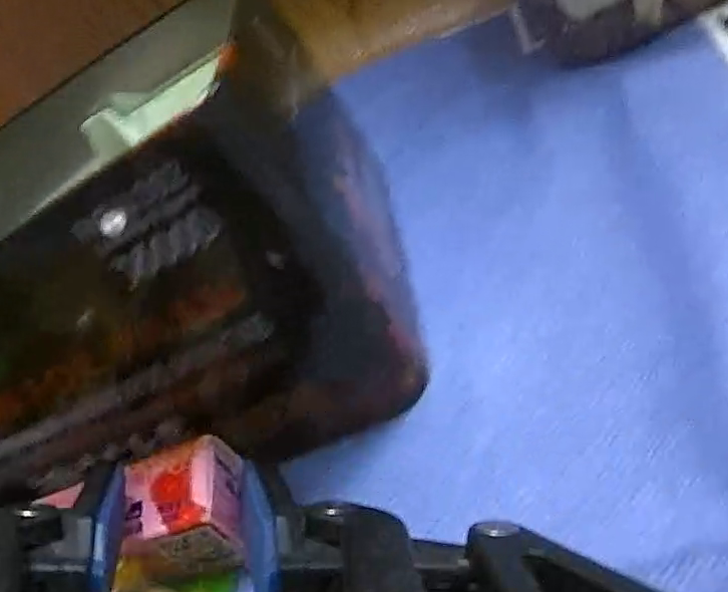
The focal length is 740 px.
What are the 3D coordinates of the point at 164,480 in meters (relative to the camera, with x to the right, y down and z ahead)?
(-0.038, 0.036, 0.140)

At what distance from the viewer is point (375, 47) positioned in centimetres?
33.6

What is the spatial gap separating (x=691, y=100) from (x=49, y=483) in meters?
0.200

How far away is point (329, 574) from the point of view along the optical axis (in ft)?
0.308

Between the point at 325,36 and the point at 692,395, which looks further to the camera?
the point at 325,36

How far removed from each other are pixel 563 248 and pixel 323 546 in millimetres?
107

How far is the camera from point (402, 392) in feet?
0.550

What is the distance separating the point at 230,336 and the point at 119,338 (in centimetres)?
2.3

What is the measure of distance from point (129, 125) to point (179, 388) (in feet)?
0.365

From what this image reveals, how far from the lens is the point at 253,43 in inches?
6.55

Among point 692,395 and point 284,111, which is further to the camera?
point 284,111

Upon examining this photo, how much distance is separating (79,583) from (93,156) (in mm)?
175

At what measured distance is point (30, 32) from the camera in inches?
13.32

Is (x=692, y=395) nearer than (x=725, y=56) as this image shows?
Yes

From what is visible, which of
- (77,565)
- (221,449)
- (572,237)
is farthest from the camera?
(572,237)

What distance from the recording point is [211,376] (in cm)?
15.9

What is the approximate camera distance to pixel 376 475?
16.0 cm

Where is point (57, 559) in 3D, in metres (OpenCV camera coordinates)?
(-0.040, 0.036, 0.089)

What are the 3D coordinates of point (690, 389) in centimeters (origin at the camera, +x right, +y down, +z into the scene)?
(6.2, 1.7, 13.0)

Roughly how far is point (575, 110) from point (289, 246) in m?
0.117

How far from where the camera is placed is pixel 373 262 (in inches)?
6.68

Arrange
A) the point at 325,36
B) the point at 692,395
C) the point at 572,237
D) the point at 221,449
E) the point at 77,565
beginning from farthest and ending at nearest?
the point at 325,36, the point at 572,237, the point at 221,449, the point at 692,395, the point at 77,565

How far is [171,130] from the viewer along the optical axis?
0.416 ft
